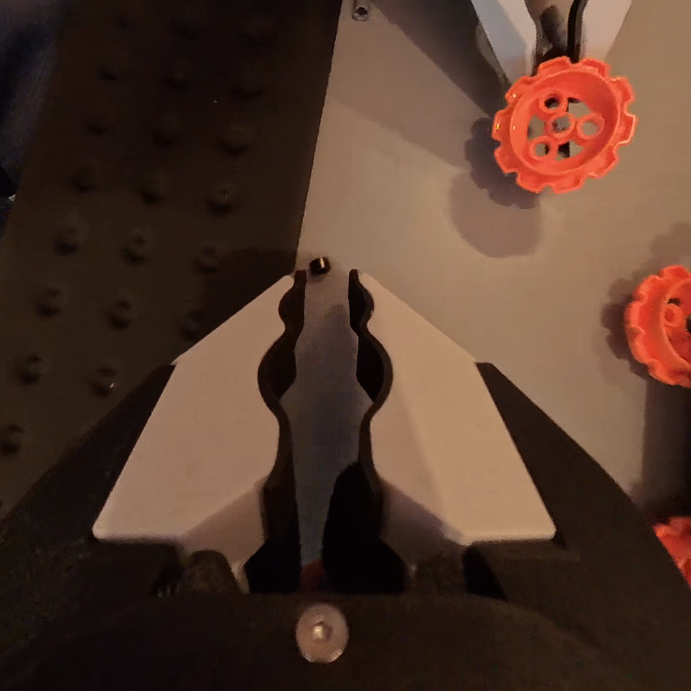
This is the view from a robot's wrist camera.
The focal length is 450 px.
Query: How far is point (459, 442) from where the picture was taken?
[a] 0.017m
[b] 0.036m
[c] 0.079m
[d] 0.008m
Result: c
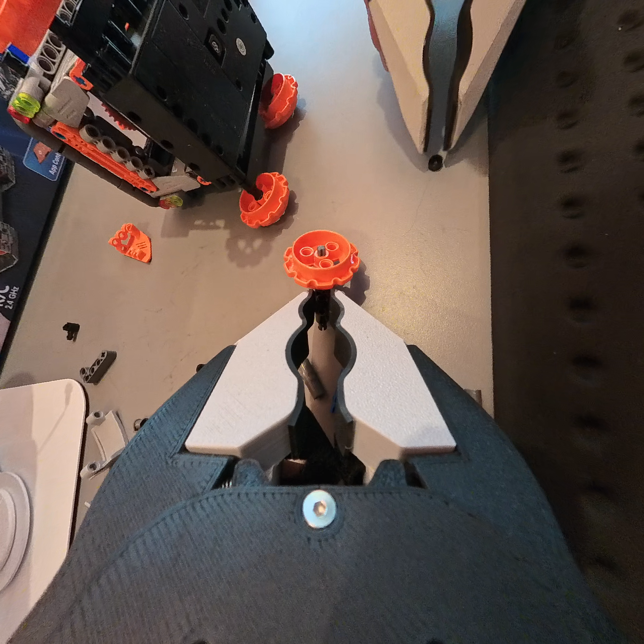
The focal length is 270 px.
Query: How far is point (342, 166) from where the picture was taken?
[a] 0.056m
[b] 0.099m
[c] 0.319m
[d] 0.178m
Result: d
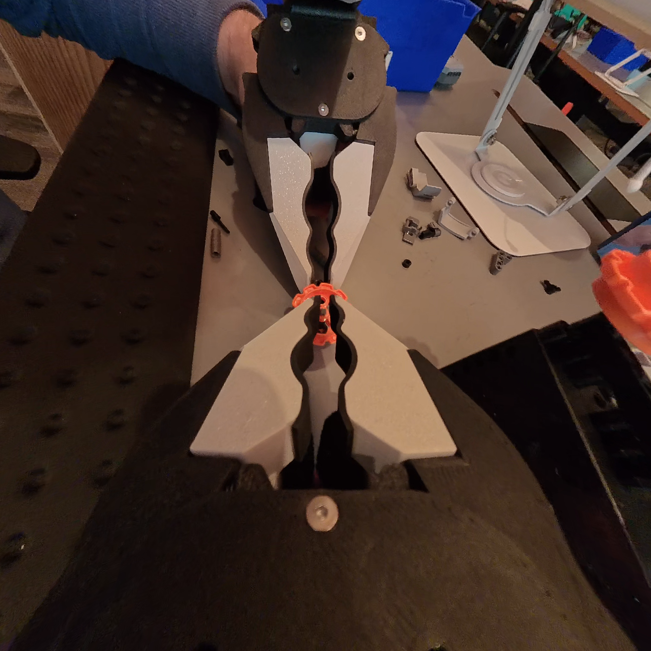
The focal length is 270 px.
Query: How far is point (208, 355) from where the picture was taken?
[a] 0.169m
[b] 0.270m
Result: a
